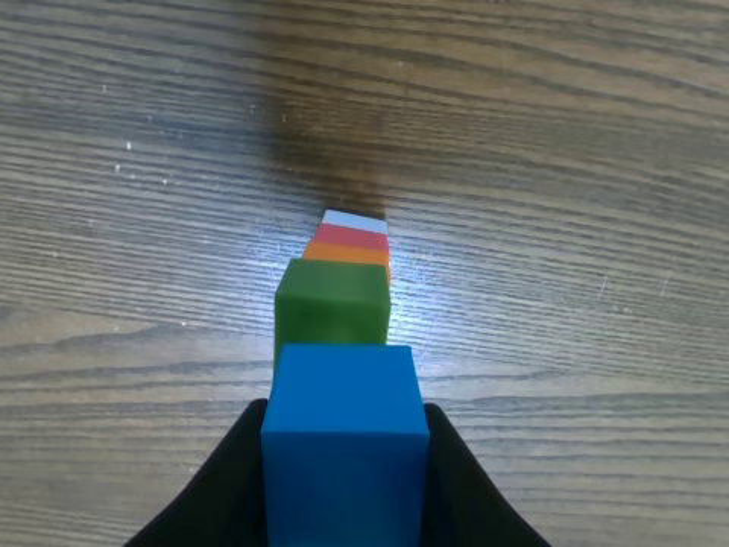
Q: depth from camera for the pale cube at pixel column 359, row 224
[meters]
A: Approximately 0.200 meters
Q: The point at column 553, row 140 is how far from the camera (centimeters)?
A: Approximately 20.0 centimeters
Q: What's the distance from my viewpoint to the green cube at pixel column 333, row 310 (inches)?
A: Approximately 4.6 inches
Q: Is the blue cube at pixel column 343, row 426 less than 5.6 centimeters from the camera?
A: No
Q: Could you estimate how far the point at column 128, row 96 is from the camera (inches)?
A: Approximately 7.6 inches
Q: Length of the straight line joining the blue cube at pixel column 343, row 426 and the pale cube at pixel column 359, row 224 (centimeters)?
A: Approximately 13.0 centimeters
